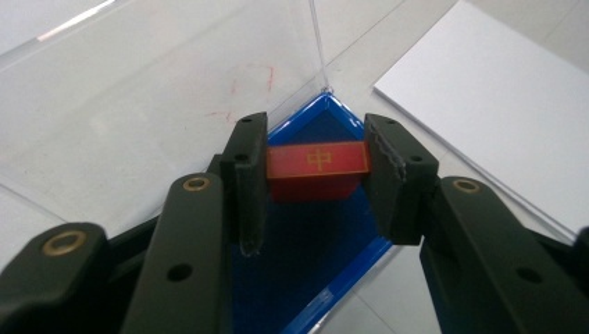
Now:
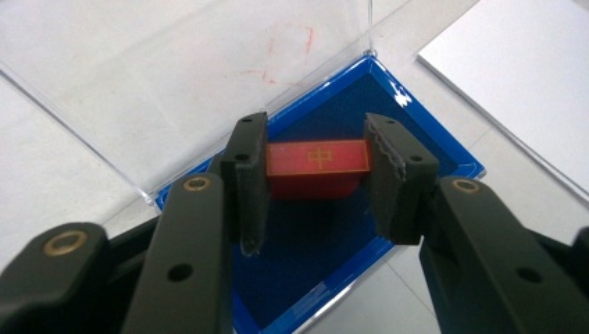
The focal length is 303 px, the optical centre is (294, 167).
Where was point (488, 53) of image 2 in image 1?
[439, 81]
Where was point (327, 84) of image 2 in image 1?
[287, 123]
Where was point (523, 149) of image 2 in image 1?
[478, 171]
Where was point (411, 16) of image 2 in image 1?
[366, 49]
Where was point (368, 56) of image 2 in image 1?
[325, 93]
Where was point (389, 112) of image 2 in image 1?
hidden
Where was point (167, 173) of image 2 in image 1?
[135, 221]
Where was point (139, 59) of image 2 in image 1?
[104, 108]
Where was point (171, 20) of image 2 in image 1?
[135, 67]
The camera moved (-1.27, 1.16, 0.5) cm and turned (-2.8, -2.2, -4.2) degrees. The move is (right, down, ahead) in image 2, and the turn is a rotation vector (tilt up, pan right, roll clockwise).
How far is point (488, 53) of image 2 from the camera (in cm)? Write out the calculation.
Match in image 1: (439, 81)
Lens distortion: small
With the camera's turn undone = (439, 81) rotated by (2.8, 2.2, 4.2) degrees = (463, 75)
Parallax in x = 463 - 488 = -25 px
Pixels from centre = 463 - 294 = 169 px
Depth = (focal length × move right - pixels from centre × move ahead) / parallax = (303 × (-1.27) - 169 × 0.5) / (-25) = (-384.81 - 84.5) / (-25) = -469.31 / (-25) = 18.8 cm
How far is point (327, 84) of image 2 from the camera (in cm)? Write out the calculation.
Match in image 1: (287, 123)
Lens distortion: small
With the camera's turn undone = (287, 123) rotated by (2.8, 2.2, 4.2) degrees = (302, 108)
Parallax in x = 302 - 327 = -25 px
Pixels from centre = 302 - 294 = 8 px
Depth = (focal length × move right - pixels from centre × move ahead) / parallax = (303 × (-1.27) - 8 × 0.5) / (-25) = (-384.81 - 4) / (-25) = -388.81 / (-25) = 15.6 cm
